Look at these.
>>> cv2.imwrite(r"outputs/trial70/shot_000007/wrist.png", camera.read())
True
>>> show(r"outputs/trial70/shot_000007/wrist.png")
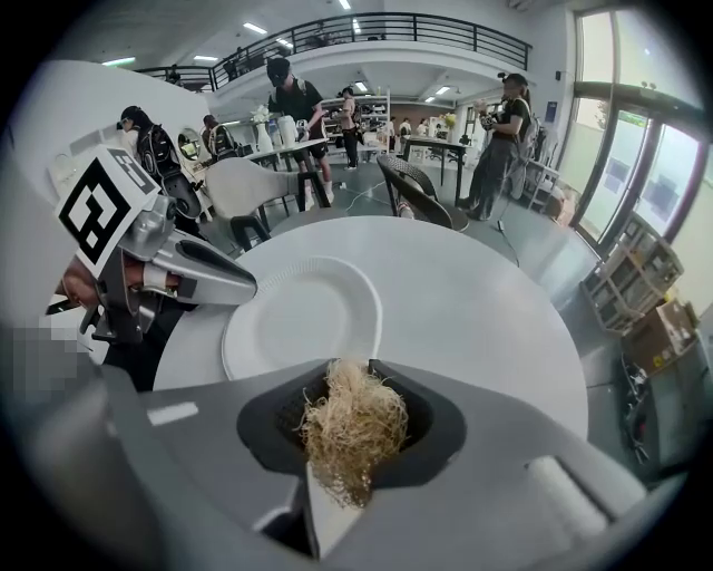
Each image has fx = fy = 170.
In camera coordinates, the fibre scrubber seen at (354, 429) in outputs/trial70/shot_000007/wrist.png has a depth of seven centimetres.
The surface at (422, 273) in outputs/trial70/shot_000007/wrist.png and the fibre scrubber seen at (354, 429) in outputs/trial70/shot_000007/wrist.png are seventeen centimetres apart.
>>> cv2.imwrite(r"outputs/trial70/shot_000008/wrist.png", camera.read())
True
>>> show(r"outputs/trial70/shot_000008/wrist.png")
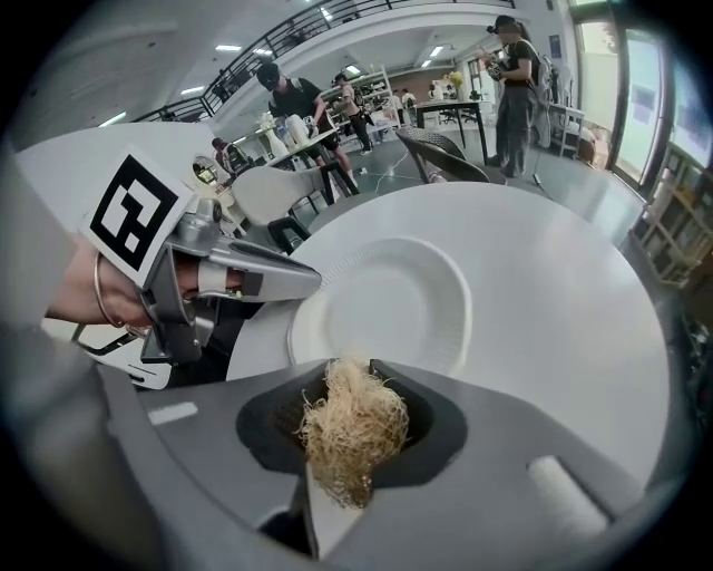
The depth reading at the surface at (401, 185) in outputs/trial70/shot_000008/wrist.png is one hundred sixty-three centimetres.
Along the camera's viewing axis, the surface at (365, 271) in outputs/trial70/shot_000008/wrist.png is eighteen centimetres out.
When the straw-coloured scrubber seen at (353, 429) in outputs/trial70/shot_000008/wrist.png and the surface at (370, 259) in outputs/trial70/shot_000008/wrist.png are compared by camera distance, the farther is the surface at (370, 259) in outputs/trial70/shot_000008/wrist.png.
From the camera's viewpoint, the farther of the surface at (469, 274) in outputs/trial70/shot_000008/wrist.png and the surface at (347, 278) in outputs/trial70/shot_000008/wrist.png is the surface at (347, 278) in outputs/trial70/shot_000008/wrist.png.
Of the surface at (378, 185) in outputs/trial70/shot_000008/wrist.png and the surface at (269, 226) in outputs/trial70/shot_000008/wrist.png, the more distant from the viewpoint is the surface at (378, 185) in outputs/trial70/shot_000008/wrist.png.
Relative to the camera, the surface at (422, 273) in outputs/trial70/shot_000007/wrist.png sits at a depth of nineteen centimetres.
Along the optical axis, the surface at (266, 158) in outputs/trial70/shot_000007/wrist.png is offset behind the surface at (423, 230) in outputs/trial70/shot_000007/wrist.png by sixty-seven centimetres.
